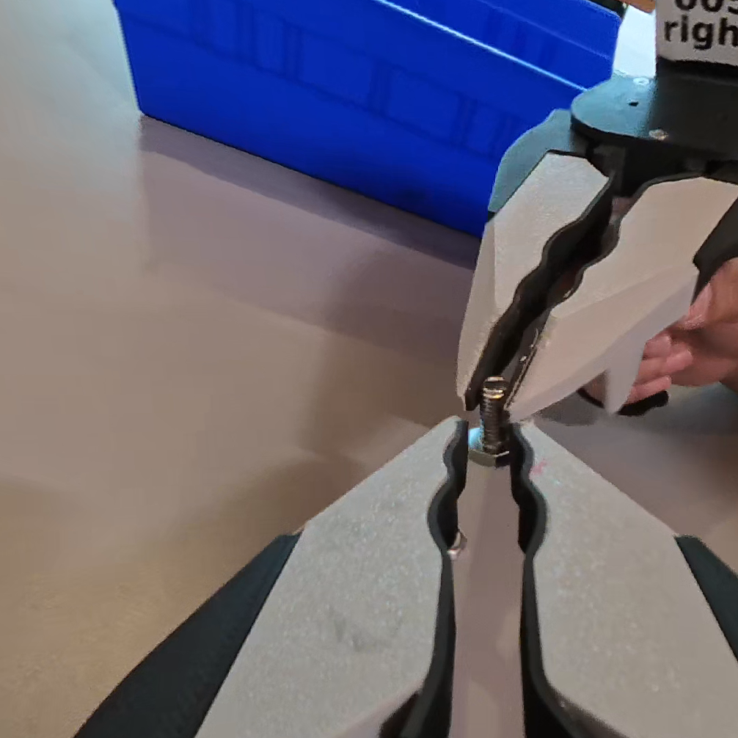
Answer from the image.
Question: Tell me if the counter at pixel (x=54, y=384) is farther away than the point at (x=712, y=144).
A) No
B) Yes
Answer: B

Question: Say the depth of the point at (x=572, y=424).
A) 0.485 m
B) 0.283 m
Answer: B

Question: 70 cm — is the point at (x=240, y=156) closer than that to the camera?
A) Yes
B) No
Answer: A

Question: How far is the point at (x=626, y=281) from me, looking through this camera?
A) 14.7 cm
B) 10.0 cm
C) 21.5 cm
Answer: A

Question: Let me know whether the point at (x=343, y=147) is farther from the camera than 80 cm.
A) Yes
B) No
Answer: B

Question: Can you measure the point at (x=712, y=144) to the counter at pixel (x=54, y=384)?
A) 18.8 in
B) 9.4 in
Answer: B

